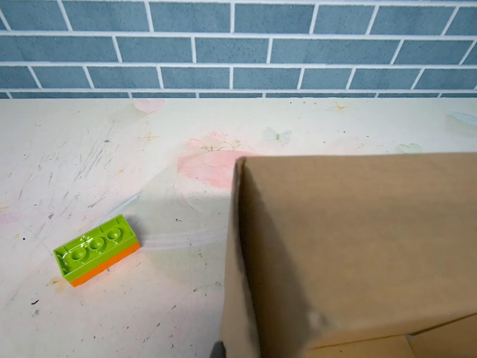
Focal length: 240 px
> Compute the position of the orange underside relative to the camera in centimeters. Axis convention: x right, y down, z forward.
(-9.6, 3.4, 24.0)
